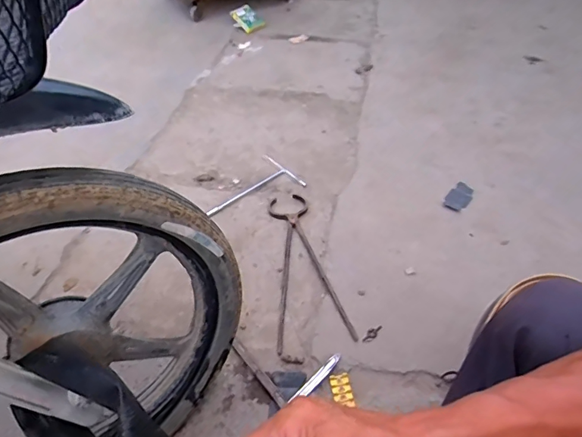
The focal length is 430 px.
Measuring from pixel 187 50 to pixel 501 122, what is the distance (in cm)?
126.6

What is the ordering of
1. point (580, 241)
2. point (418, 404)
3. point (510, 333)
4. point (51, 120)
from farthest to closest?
point (580, 241), point (418, 404), point (51, 120), point (510, 333)

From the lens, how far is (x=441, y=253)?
1.073 meters

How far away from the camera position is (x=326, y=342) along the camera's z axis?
0.891 meters

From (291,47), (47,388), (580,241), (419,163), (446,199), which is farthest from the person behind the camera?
(291,47)

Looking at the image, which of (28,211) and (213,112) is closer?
(28,211)

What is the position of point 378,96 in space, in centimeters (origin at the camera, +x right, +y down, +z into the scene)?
(31.1, -43.5, 152.9)

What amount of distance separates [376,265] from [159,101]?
943 millimetres

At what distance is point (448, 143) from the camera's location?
1348 mm

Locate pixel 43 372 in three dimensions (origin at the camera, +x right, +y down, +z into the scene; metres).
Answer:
(-0.285, 0.177, 0.494)

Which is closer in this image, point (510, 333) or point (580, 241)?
point (510, 333)

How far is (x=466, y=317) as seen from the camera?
3.117 feet

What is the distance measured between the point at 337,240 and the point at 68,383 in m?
0.725

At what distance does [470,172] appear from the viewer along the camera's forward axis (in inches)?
49.40

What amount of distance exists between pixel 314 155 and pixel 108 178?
2.854 ft

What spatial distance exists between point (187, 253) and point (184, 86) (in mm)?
1164

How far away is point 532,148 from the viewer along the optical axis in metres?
1.257

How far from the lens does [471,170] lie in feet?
4.140

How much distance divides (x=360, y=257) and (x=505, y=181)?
1.625 ft

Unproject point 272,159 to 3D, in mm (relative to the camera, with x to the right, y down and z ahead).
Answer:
(-58, -182, 1316)

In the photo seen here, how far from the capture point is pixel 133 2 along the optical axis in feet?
6.121

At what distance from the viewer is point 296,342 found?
88.9cm

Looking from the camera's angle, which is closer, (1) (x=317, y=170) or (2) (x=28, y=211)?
(2) (x=28, y=211)
